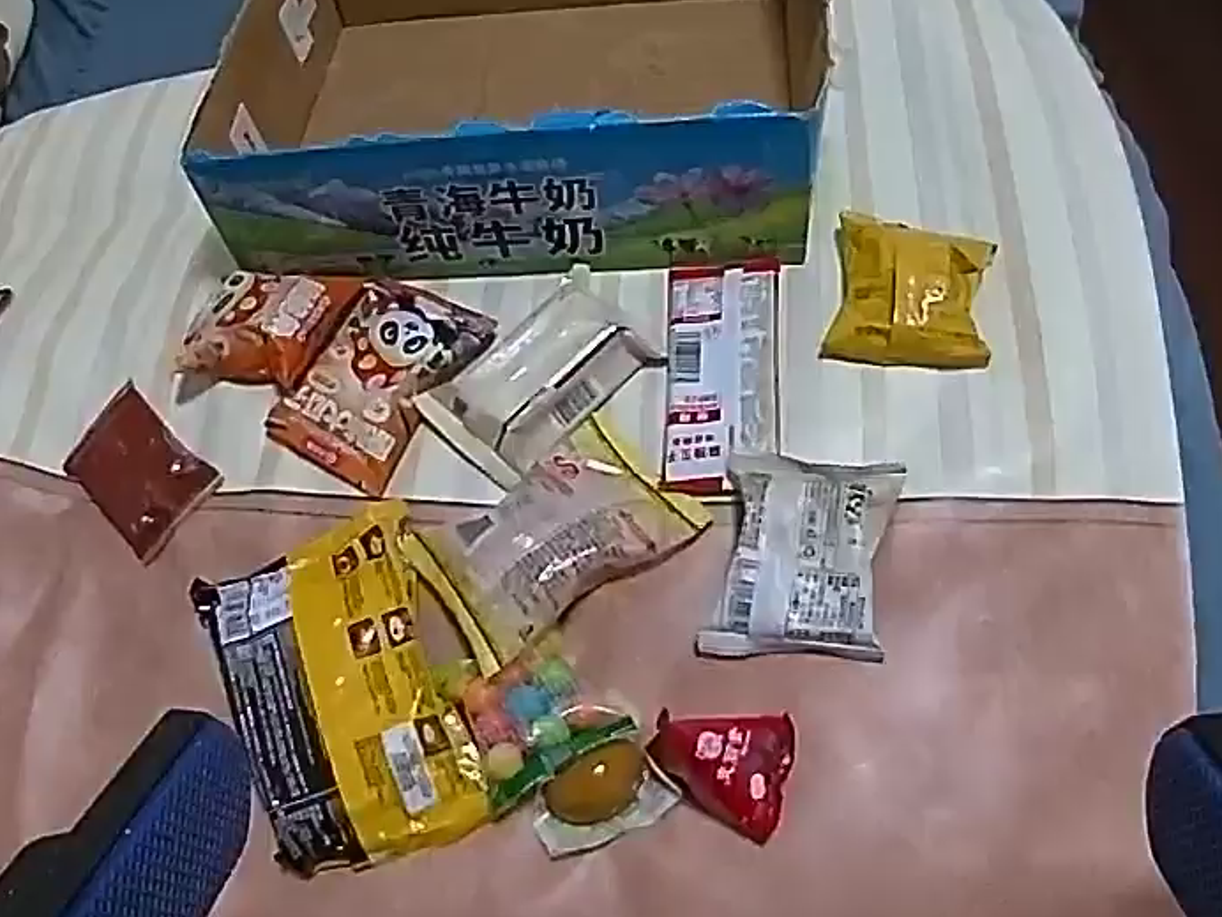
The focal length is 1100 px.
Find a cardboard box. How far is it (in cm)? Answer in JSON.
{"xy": [509, 209], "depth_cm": 53.0}
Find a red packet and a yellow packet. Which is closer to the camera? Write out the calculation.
Red packet: at (728, 774), depth ≈ 41.9 cm
Yellow packet: at (905, 292), depth ≈ 53.0 cm
Comparison: 41.9 < 53.0
Closer to the camera: red packet
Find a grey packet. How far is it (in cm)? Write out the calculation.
Pixel: (804, 562)
Edge pixels: (788, 652), (811, 461)
Size in the image = √((811 - 788)² + (652 - 461)²) = 192 px
True size ≈ 8.4 cm
Depth = focal length · true size / size in the image = 1100 · 8.4 / 192 = 48.1 cm
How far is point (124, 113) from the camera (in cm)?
65.0
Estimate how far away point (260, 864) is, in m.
0.428
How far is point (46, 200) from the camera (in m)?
0.618
